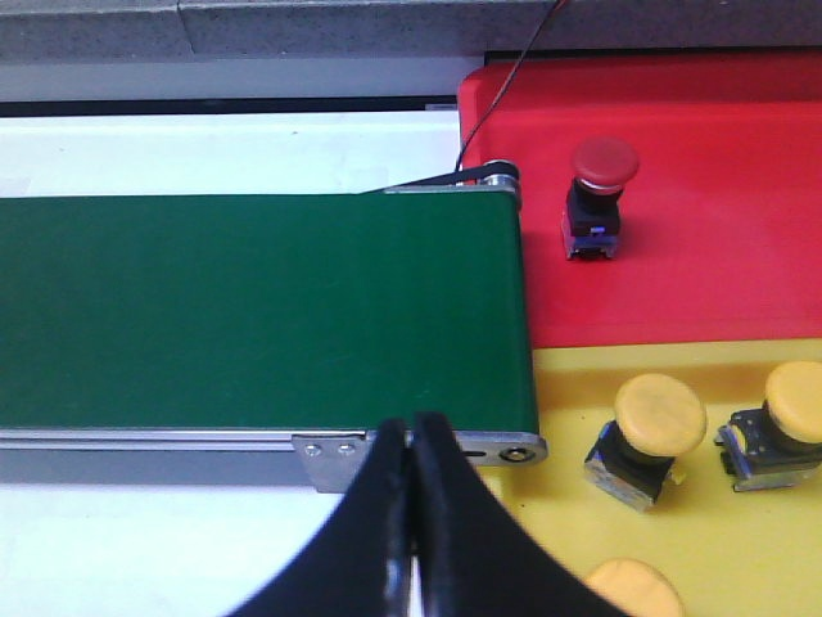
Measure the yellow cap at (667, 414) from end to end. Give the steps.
Actual size ≈ 3.7 cm
Edge pixels: (615, 414), (705, 414)
Apparent size = 705 - 615 = 90 px
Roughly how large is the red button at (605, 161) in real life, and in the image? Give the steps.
Actual size ≈ 3.6 cm
Edge pixels: (572, 161), (638, 161)
Apparent size = 638 - 572 = 66 px
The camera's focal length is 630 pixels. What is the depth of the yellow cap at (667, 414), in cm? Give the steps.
Distance from the camera = focal length × actual size / apparent size = 630 × 3.7 / 90 = 25.9 cm
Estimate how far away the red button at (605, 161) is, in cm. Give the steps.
Distance from the camera = focal length × actual size / apparent size = 630 × 3.6 / 66 = 34.4 cm
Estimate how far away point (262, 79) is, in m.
0.515
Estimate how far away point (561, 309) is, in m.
0.392
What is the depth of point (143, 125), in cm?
52.8
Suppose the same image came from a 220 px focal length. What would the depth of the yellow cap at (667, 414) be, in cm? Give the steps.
Distance from the camera = focal length × actual size / apparent size = 220 × 3.7 / 90 = 9.0 cm
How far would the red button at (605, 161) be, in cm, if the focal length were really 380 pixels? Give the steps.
Distance from the camera = focal length × actual size / apparent size = 380 × 3.6 / 66 = 20.7 cm
